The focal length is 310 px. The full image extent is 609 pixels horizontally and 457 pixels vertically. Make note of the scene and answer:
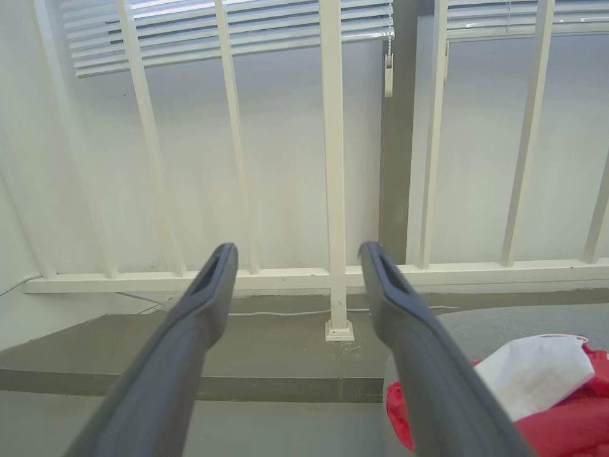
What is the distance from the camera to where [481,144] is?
34.21 inches

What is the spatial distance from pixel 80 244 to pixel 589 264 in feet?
4.34

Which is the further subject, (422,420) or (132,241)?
(132,241)

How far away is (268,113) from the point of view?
2.875ft

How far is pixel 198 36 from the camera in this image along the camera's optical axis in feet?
2.16

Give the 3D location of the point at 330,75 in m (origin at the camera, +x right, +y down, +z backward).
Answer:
(0.052, -0.303, -0.614)

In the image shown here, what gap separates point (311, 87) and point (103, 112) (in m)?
0.61

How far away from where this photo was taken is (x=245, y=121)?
34.72 inches

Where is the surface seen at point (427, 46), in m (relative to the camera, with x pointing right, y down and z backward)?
(0.300, -0.443, -0.757)

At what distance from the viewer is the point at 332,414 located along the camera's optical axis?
0.68 meters

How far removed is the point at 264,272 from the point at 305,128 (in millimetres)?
426

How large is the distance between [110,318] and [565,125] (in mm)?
1430

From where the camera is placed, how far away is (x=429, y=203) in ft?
2.28

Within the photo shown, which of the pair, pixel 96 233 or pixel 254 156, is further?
pixel 254 156

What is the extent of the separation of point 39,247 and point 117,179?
285 mm

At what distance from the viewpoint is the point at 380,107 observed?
2.869 ft

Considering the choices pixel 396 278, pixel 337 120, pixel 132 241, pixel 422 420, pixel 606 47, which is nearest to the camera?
pixel 422 420

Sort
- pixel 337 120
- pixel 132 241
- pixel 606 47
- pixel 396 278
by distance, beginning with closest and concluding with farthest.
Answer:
pixel 396 278, pixel 337 120, pixel 606 47, pixel 132 241

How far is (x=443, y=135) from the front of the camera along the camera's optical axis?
861 millimetres

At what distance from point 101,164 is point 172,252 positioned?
400mm

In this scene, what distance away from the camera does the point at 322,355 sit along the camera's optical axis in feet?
2.46

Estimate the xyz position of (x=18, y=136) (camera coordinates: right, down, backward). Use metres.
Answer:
(-0.726, -0.235, -0.722)

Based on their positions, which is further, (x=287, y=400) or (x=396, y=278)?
(x=287, y=400)
